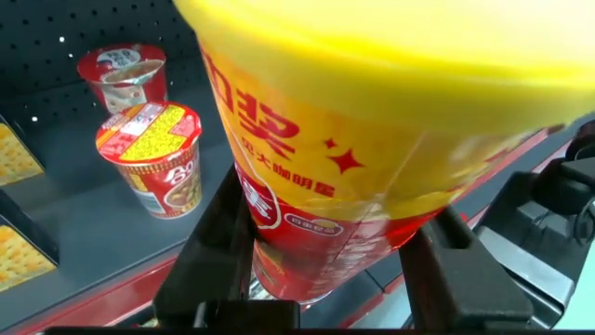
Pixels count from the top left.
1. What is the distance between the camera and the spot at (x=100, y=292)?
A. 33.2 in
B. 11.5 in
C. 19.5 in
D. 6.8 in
B
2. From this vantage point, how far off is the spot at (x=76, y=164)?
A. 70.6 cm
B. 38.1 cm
B
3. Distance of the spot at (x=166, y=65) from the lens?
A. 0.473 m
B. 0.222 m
A
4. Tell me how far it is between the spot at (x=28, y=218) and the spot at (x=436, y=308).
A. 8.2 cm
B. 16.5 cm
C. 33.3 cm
C
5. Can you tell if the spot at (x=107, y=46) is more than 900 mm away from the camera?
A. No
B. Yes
A
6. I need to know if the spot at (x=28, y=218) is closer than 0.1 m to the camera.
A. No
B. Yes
A
